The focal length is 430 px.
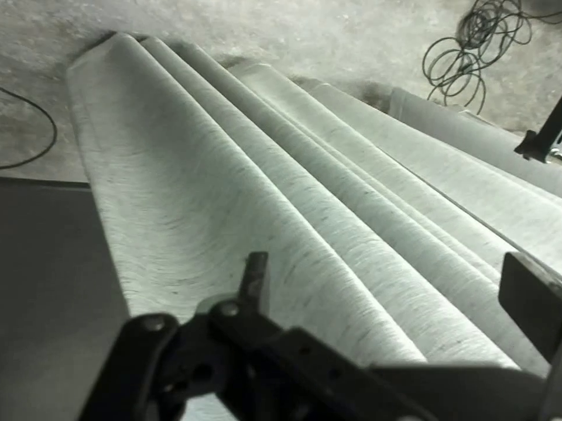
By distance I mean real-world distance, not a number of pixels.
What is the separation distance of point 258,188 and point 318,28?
5.018 feet

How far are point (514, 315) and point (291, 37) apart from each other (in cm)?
181.4

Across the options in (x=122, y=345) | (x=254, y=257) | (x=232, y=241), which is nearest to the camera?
(x=122, y=345)

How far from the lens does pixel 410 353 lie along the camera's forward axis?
281 millimetres

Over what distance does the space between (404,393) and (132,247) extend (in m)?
0.439

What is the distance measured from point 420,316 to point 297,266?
11.3cm

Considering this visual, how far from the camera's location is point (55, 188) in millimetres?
1723

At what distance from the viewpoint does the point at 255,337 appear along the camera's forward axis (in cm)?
10.1

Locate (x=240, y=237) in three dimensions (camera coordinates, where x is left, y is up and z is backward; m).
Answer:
(0.043, -0.029, -0.471)

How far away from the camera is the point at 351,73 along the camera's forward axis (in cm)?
198.6

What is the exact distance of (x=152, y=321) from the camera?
10.9 centimetres

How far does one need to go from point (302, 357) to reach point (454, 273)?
364mm

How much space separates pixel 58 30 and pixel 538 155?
1.540 meters

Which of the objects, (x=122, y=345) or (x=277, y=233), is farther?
(x=277, y=233)

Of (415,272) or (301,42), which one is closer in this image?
(415,272)

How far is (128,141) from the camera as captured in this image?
2.653 feet

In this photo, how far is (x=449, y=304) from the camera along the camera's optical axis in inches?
14.28

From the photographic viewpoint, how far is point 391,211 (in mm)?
522

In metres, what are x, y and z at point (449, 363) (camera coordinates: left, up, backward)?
(-0.125, -0.114, -0.313)

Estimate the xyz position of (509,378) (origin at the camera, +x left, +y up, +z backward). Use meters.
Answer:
(-0.049, -0.036, -0.090)

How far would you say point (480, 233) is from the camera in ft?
2.091

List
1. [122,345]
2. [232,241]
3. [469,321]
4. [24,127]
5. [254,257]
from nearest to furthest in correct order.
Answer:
1. [122,345]
2. [254,257]
3. [469,321]
4. [232,241]
5. [24,127]
